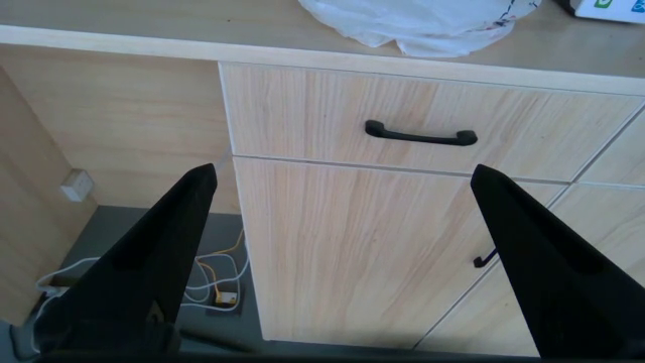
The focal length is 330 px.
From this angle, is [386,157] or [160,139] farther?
[160,139]

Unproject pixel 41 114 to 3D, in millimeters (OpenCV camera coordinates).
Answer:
(-826, -214, 993)

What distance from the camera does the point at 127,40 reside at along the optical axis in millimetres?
315

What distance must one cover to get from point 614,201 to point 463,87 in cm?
32.1

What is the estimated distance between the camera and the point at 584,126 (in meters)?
0.380

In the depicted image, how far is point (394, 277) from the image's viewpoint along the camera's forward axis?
666 millimetres

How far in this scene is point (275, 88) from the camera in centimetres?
34.7

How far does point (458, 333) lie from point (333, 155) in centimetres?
73.5

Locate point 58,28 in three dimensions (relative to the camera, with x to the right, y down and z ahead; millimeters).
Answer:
(-244, -147, 313)

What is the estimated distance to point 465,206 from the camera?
0.489 meters

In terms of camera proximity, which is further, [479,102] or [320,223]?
[320,223]

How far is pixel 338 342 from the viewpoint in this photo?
0.984 meters

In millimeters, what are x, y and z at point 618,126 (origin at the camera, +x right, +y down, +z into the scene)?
(330, -68, 379)

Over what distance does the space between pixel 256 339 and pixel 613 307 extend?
112.1 cm

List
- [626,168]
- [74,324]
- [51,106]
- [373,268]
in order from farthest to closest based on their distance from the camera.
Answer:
1. [51,106]
2. [373,268]
3. [626,168]
4. [74,324]

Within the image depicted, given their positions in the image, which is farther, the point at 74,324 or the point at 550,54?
the point at 550,54

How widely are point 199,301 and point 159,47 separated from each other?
0.983 metres

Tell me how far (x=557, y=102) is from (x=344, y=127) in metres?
0.226

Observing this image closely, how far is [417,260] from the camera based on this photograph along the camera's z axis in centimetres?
61.4

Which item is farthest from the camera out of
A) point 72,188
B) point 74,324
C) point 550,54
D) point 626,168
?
point 72,188

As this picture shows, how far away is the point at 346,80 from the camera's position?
0.339 meters

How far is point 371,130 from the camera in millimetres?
374

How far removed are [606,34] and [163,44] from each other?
0.490 meters
